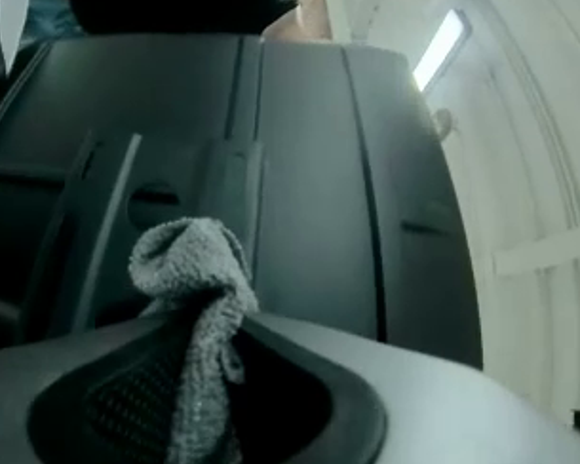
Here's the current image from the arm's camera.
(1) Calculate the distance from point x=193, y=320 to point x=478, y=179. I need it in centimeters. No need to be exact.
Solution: 210 cm
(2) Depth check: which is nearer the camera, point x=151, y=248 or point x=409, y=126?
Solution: point x=151, y=248
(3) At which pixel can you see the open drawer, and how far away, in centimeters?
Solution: I can't spot any open drawer.
